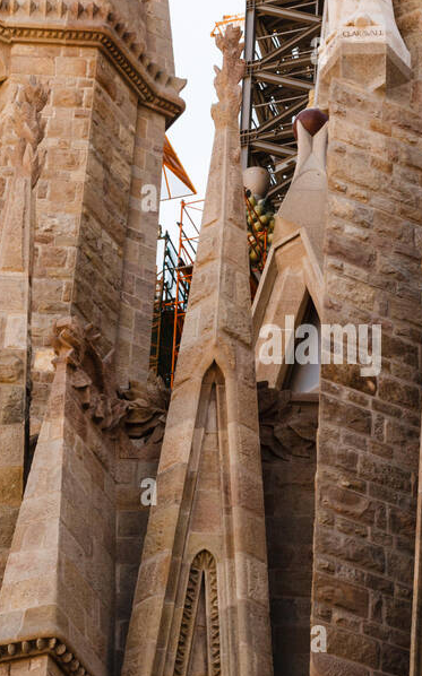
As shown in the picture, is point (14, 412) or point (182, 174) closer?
point (14, 412)

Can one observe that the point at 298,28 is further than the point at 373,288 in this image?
Yes

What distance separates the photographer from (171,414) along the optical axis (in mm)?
22082

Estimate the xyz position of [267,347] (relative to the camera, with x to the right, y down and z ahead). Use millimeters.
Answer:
(497, 84, 25425)

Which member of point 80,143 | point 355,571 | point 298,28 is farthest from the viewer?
point 298,28

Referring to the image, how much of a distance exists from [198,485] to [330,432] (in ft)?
3.50

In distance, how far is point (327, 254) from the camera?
74.7 feet

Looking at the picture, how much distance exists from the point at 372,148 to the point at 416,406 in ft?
8.29

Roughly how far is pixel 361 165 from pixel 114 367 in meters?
2.68

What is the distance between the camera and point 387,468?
70.8ft

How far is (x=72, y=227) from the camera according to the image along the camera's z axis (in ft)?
79.9

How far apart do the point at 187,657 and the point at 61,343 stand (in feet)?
8.88

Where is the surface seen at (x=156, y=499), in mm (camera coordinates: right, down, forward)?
(-406, 1205, 21619)

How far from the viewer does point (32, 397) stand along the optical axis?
22501 millimetres

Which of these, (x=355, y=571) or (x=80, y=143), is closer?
(x=355, y=571)

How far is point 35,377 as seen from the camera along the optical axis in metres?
22.7

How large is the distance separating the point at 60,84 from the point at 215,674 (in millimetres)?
6804

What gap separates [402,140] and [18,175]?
3152mm

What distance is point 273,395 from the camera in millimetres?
23040

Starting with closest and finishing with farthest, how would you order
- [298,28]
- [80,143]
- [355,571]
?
1. [355,571]
2. [80,143]
3. [298,28]

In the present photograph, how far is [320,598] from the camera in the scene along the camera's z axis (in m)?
20.6

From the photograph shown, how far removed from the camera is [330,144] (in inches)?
926

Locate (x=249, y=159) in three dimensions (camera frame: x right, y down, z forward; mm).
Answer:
(481, -2225, 36156)
